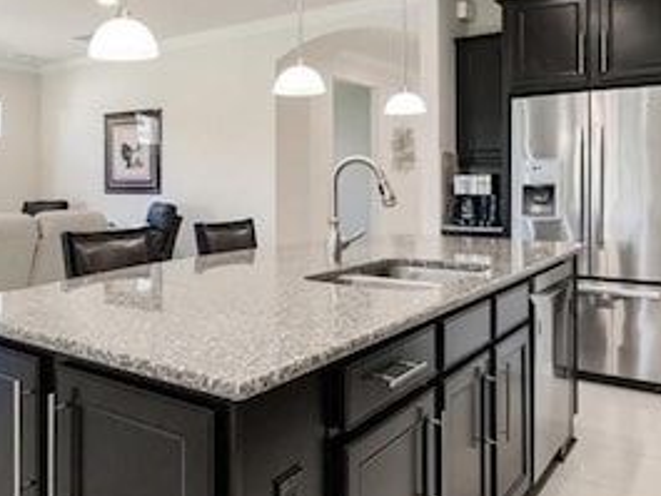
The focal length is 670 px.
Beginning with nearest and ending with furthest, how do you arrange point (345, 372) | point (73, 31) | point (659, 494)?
point (345, 372)
point (659, 494)
point (73, 31)

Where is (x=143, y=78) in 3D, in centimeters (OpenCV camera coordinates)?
(-220, -198, 736)

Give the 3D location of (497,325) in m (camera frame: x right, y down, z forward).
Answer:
(0.50, 0.23, 2.35)

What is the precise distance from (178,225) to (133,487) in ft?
18.8

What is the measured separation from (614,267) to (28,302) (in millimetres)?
3703

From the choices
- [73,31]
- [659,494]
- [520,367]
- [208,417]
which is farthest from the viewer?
[73,31]

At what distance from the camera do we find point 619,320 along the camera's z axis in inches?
177

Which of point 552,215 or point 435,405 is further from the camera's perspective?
point 552,215

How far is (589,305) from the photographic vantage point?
4556mm

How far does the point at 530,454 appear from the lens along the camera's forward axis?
2761mm

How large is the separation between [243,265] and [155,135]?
5086mm

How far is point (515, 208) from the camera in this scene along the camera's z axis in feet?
15.6

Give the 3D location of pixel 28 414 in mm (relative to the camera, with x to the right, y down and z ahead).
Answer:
(-671, 369, 1404)

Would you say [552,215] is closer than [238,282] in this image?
No

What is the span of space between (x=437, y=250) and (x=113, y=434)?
2.22m

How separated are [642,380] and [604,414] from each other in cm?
55

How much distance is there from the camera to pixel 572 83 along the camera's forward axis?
15.1 feet

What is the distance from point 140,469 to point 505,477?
1549 millimetres

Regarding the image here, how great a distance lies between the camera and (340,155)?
8.94 metres

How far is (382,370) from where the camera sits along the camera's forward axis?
5.21 ft

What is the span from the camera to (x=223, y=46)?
22.2 ft

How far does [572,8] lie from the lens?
457cm

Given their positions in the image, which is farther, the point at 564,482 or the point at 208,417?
the point at 564,482
